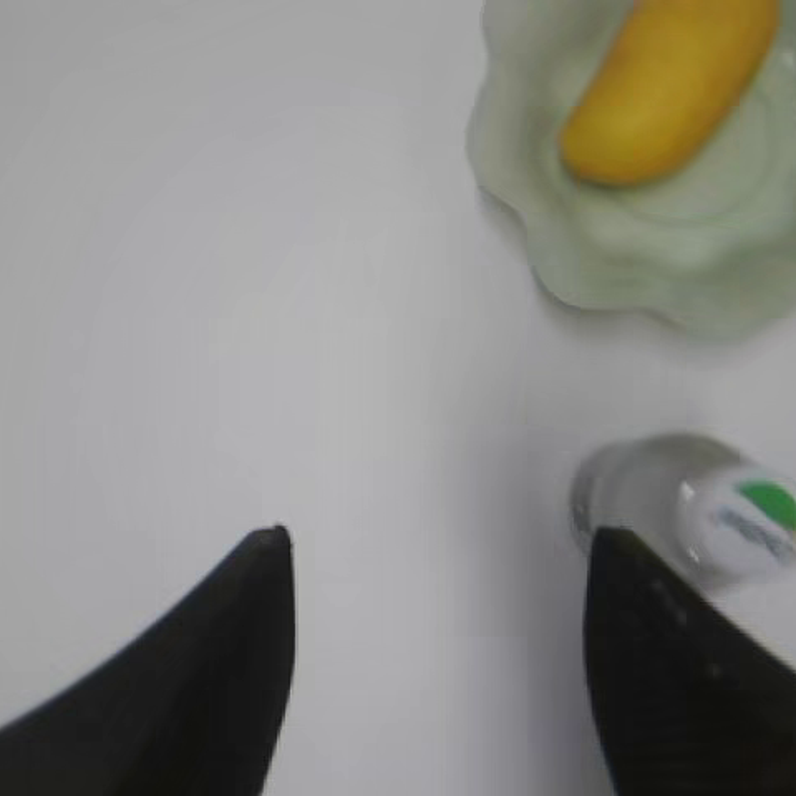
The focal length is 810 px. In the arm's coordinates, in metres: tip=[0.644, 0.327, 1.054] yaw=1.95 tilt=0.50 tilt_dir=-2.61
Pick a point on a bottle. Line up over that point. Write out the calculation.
Bottle: at (725, 521)
Going straight down, the gripper lands at: (477, 513)
Error right in the image ≈ 0.069 m
Error up in the image ≈ 0.008 m
Image right, in the arm's axes = (cos(yaw), sin(yaw)) = (cos(1.95), sin(1.95)) = (-0.370, 0.929)
Image up, in the arm's axes = (-sin(yaw), cos(yaw)) = (-0.929, -0.370)
Move = error right * image right + error up * image up = 0.069 * (-0.370, 0.929) + 0.008 * (-0.929, -0.370) = (-0.033, 0.061) m
New position = tip + move = (0.644, 0.327) + (-0.033, 0.061) = (0.611, 0.388) m
Distance to move = sqrt((-0.033)^2 + 0.061^2) = 0.069 m
Lined up before moving (within 0.02 m)? 0.069 >= 0.02, so no
